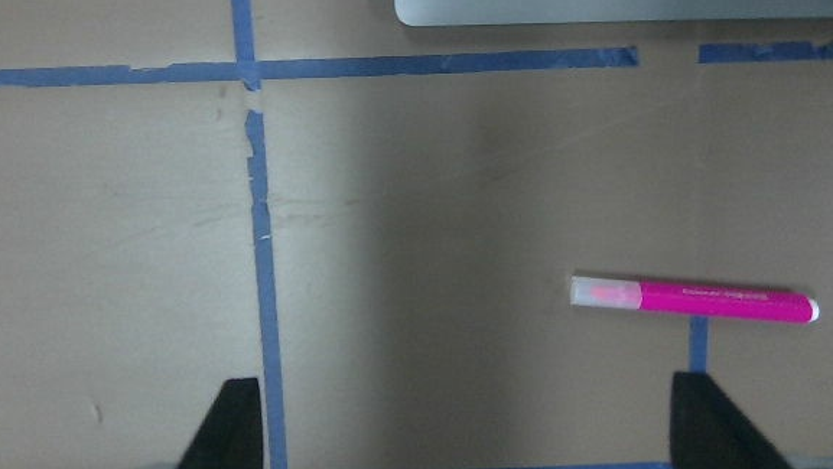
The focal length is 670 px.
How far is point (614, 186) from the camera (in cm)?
36.3
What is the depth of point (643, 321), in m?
0.374
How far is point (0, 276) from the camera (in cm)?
37.5
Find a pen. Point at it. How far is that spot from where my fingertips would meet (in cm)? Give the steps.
Where the fingertips would meet: at (461, 389), depth ≈ 16.0 cm
Pen: at (693, 300), depth ≈ 36.3 cm
Forward = object depth - fingertip depth = 36.3 - 16.0 = 20.3 cm
Right of the fingertips ≈ 14.2 cm
Down from the fingertips ≈ 2.5 cm
Total distance = sqrt(forward^2 + right^2 + down^2) = sqrt(20.3^2 + 14.2^2 + 2.5^2) = 24.9 cm
